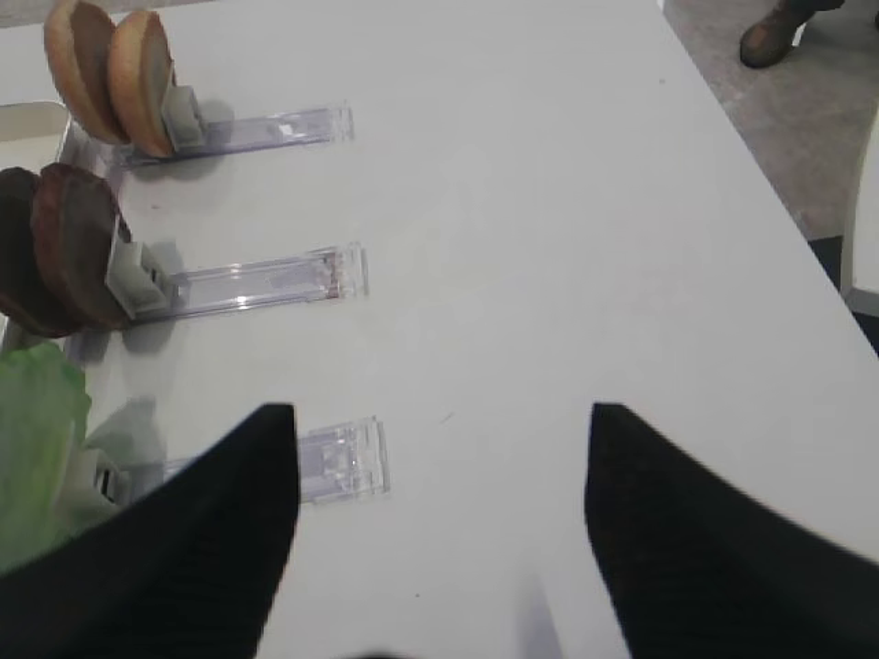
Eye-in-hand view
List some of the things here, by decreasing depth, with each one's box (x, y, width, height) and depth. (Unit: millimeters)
- clear plastic rail: [102, 104, 252, 65], 506 mm
- toy burger bun: [107, 10, 66, 148], 423 mm
- clear plastic rail: [133, 243, 234, 81], 418 mm
- toy burger bun: [44, 0, 85, 144], 407 mm
- clear plastic rail: [126, 417, 264, 85], 341 mm
- green toy lettuce: [0, 343, 91, 231], 296 mm

